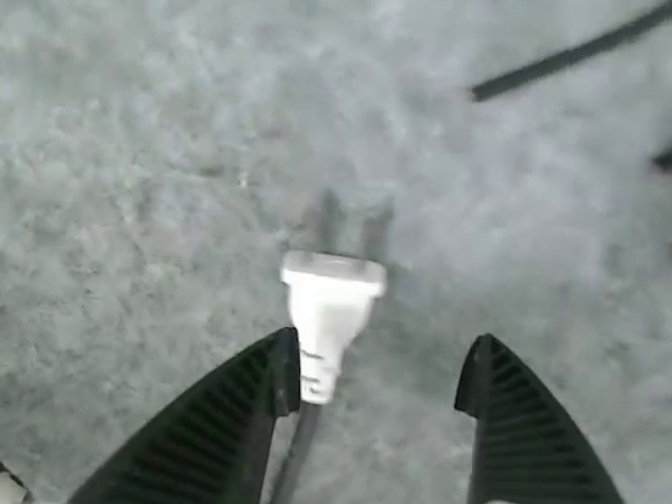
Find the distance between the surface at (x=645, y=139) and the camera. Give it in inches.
5.1
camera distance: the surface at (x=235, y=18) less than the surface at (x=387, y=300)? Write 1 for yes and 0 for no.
1
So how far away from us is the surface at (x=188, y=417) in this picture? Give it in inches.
3.8
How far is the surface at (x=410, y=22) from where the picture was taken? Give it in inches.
4.8
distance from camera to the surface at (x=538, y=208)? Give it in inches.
5.4
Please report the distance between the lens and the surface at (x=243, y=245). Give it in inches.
5.6
